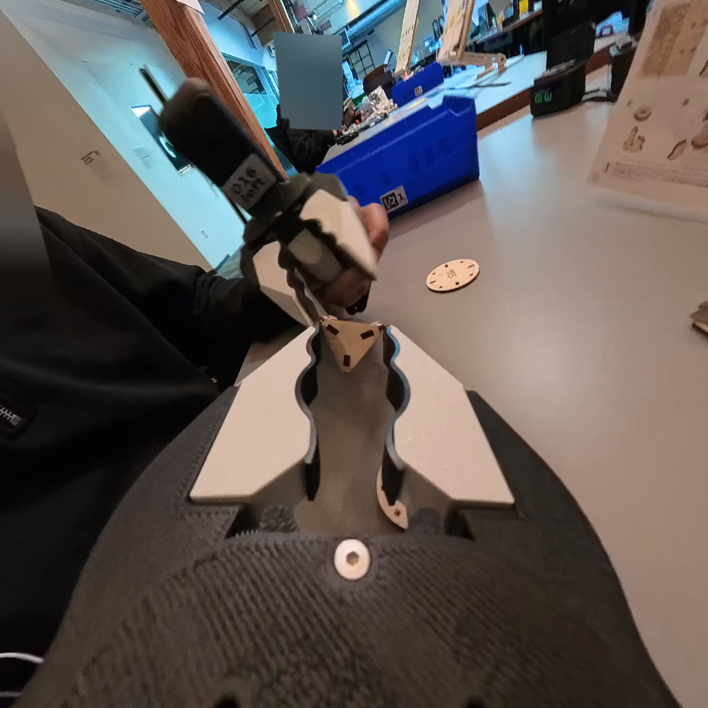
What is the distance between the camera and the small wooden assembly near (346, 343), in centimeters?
14.9
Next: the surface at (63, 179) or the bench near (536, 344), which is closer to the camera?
bench near (536, 344)
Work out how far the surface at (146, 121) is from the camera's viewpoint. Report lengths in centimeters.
373.2
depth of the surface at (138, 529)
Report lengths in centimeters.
5.7
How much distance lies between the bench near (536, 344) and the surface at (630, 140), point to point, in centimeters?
20.5
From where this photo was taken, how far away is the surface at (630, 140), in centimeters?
24.8
